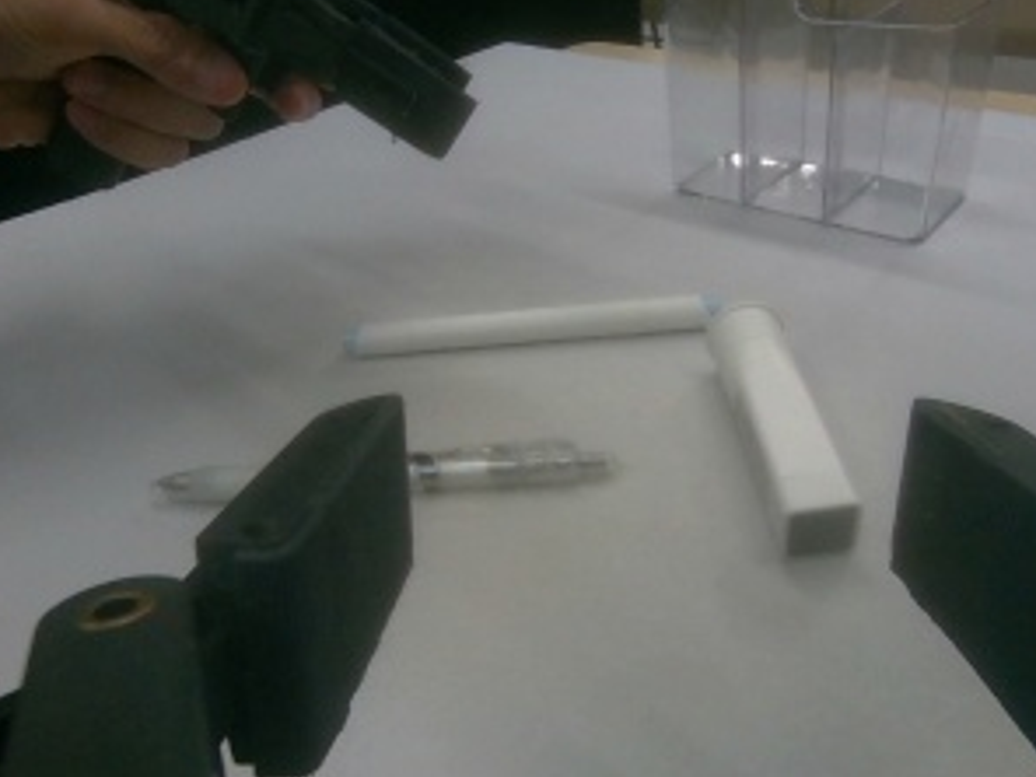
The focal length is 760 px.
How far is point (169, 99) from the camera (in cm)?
25.6
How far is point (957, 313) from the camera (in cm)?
27.9
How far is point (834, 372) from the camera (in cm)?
26.1
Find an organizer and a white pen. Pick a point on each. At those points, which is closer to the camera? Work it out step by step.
Organizer: pixel (827, 64), depth ≈ 29.8 cm
White pen: pixel (509, 463), depth ≈ 24.3 cm
Compare the depths: 24.3 < 29.8
Closer to the camera: white pen
